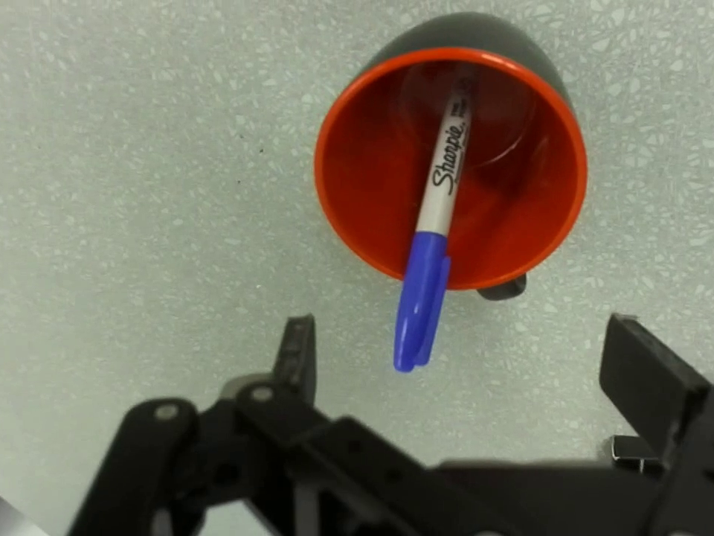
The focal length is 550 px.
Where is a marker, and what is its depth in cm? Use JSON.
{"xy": [429, 261], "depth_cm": 19.6}
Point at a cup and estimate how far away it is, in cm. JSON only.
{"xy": [522, 187], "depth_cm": 22.6}
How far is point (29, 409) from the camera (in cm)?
53.2
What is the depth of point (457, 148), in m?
0.205
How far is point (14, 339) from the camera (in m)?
0.463
